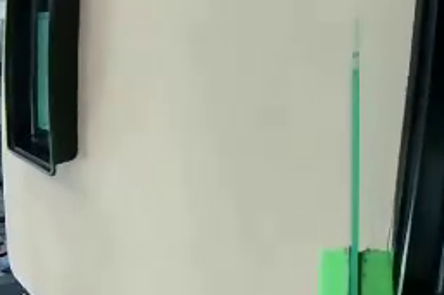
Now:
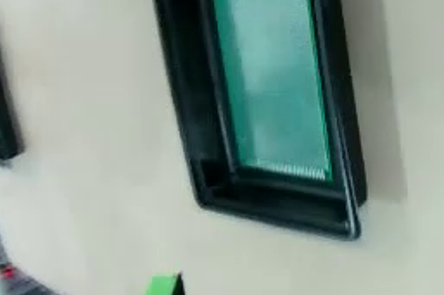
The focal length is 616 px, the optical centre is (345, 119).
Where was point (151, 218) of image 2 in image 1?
out of view
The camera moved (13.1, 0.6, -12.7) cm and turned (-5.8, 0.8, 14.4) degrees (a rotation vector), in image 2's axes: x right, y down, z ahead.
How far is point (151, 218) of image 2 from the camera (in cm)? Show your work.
Same point in image 1: out of view, so can't triangulate
Depth ≈ 51.7 cm
